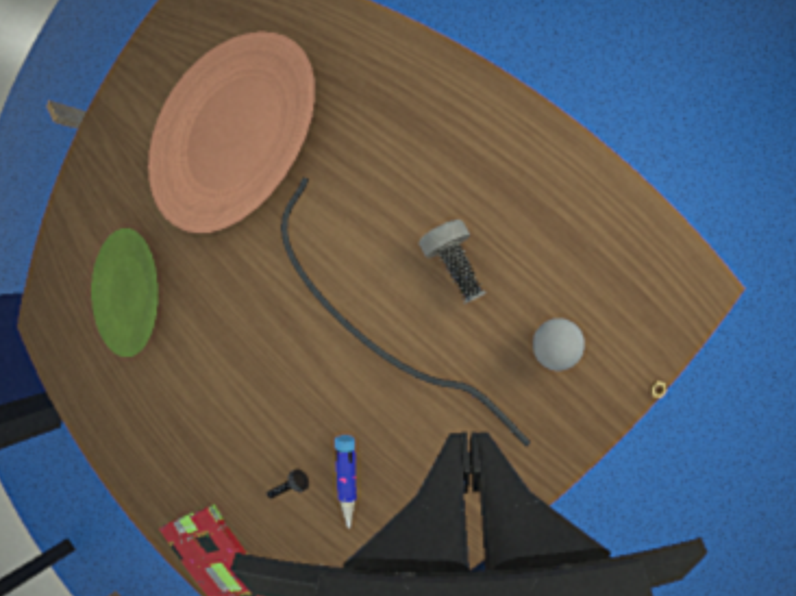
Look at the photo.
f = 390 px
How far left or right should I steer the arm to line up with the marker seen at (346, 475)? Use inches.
left by 3.6 inches
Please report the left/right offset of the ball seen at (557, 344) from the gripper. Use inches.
right by 3.0 inches
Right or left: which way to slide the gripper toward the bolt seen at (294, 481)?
left
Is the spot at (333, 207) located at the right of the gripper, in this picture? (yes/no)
no
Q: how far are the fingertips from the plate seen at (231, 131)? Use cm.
38.9 centimetres
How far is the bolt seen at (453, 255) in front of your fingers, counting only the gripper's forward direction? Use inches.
7.3 inches
